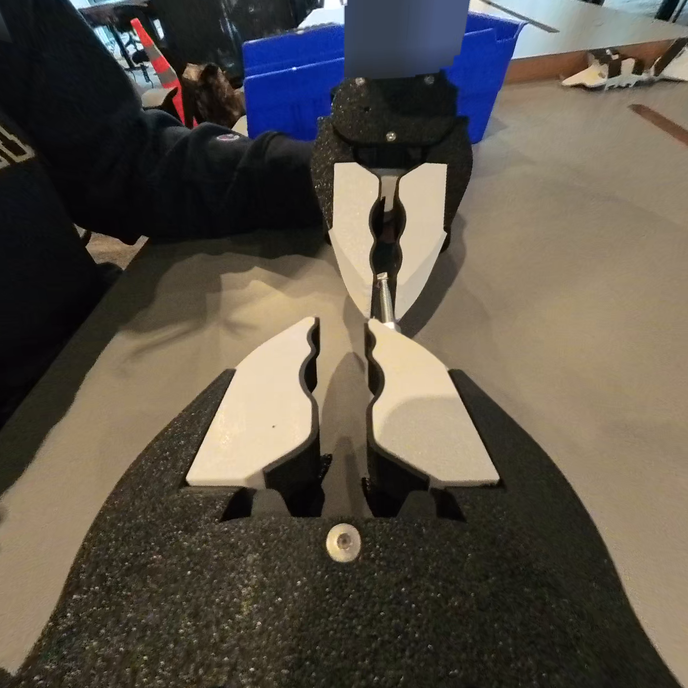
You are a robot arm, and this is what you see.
<question>Give the 3D distance separating point (663, 62) and point (668, 216). (Unit: cm) No need to be exact.</question>
<answer>37 centimetres</answer>
<question>distance from point (470, 152) to point (251, 482) (cm)? No need to be exact.</question>
<answer>19 centimetres</answer>
<question>depth check: point (578, 471) beyond point (663, 62)? Write 1 for yes and 0 for no.</question>
<answer>0</answer>
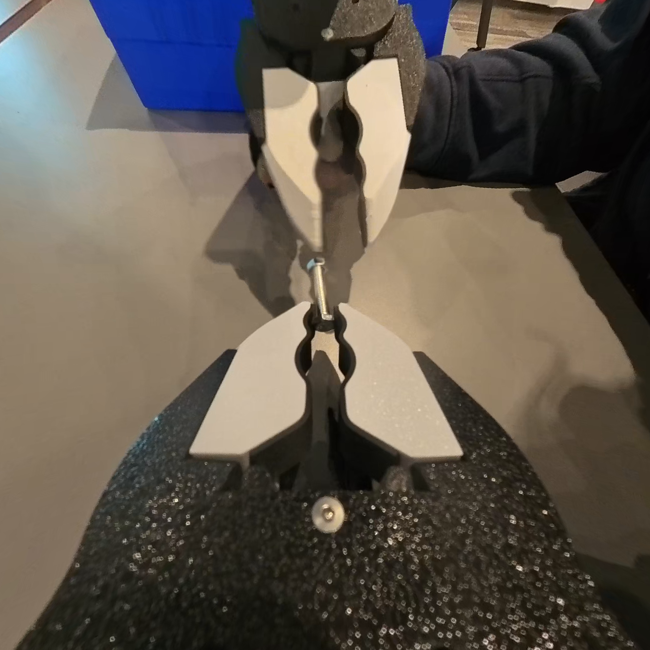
<question>Give the 3D distance separating point (31, 305) and point (88, 323). (Unit: cm) No need to be exact.</question>
<answer>4 centimetres</answer>
<question>distance from point (606, 459) to point (122, 466) (cm)? No need to be exact.</question>
<answer>22 centimetres</answer>
<question>depth check: point (600, 59) beyond point (606, 459)? Write 1 for yes and 0 for no.</question>
<answer>1</answer>
